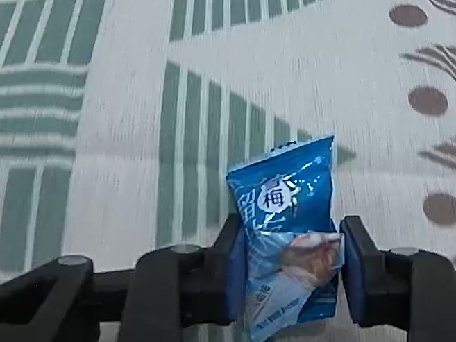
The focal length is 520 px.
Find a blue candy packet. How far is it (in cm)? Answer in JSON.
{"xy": [281, 191], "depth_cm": 13.8}
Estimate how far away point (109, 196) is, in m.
0.161
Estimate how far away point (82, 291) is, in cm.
8.4
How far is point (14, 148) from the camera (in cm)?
16.3
